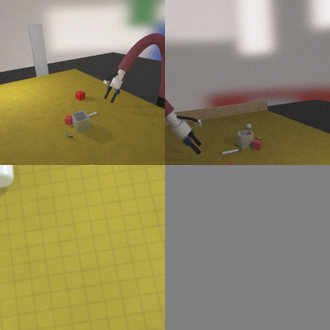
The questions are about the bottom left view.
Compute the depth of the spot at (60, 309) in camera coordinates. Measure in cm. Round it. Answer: 19 cm
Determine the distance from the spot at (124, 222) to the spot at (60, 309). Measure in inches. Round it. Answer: 2 in
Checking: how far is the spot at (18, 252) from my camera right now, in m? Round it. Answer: 0.20 m
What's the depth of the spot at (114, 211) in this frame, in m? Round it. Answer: 0.21 m
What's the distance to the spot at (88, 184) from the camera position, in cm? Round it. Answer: 21 cm
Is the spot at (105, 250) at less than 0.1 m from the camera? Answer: no
